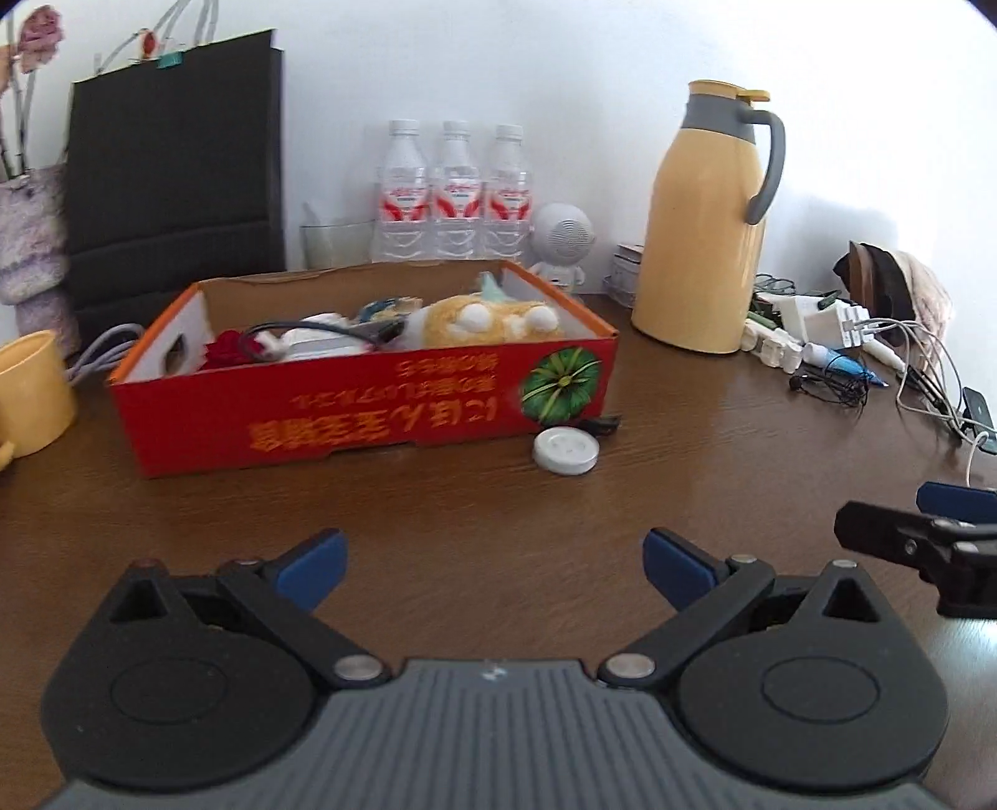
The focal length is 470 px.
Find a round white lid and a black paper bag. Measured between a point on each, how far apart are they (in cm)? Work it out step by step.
Round white lid: pixel (567, 451), depth ≈ 28.8 cm
Black paper bag: pixel (174, 181), depth ≈ 33.1 cm
Difference across the image ≈ 43.8 cm
Depth difference = 33.1 - 28.8 = 4.3 cm
Distance = √(difference across the image² + depth difference²) = √(43.8² + 4.3²) = 44.0 cm
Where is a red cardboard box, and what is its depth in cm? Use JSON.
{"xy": [349, 415], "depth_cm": 26.2}
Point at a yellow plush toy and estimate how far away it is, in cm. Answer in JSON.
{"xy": [493, 321], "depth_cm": 30.5}
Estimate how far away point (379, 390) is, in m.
0.26
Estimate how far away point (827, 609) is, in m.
0.07
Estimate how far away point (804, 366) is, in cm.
48.6
